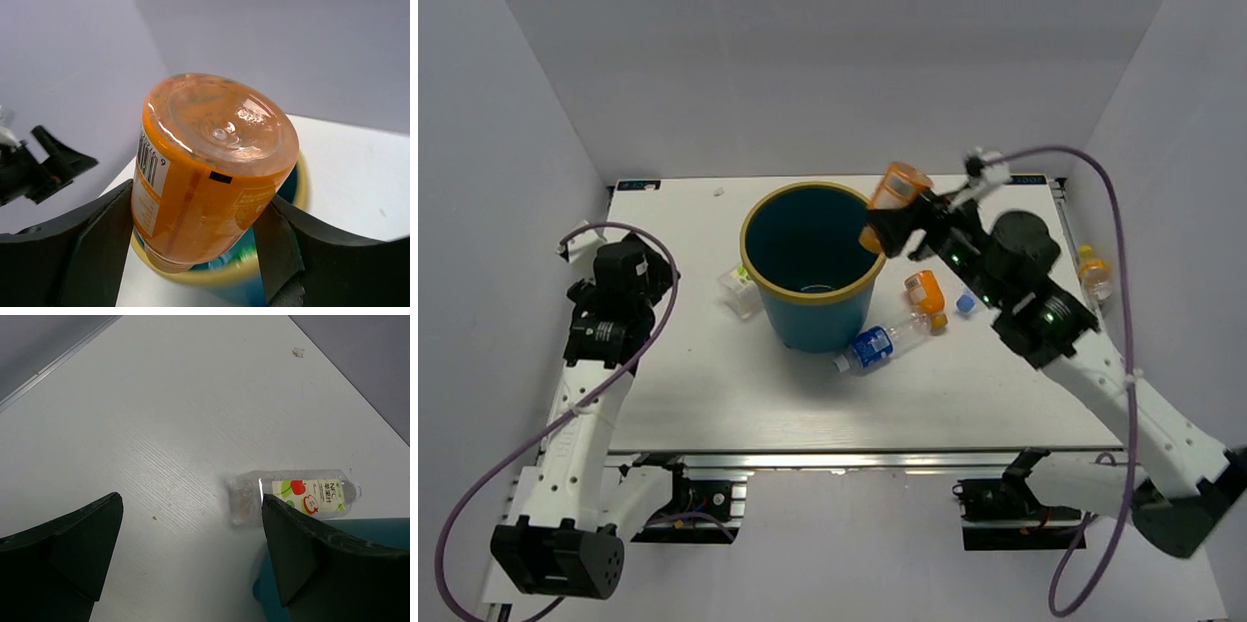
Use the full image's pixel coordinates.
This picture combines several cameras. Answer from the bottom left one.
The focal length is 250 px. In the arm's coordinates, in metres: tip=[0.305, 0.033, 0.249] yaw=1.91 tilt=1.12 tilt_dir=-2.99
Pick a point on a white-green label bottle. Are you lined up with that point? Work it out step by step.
White-green label bottle: pixel (301, 497)
Spot straight below the gripper: (139, 512)
Offset right in the image: about 0.218 m
Offset up in the image: about 0.022 m
Image right, in the arm's axes = (cos(yaw), sin(yaw)) = (cos(1.91), sin(1.91)) = (-0.333, 0.943)
Image up, in the arm's axes = (-sin(yaw), cos(yaw)) = (-0.943, -0.333)
Move = offset right * image right + offset up * image up = 0.218 * (-0.333, 0.943) + 0.022 * (-0.943, -0.333) = (-0.093, 0.198) m
New position = tip + move = (0.305, 0.033) + (-0.093, 0.198) = (0.212, 0.231) m
Length of the move = sqrt((-0.093)^2 + 0.198^2) = 0.219 m
Lined up (within 0.02 m)? 0.219 >= 0.02, so no
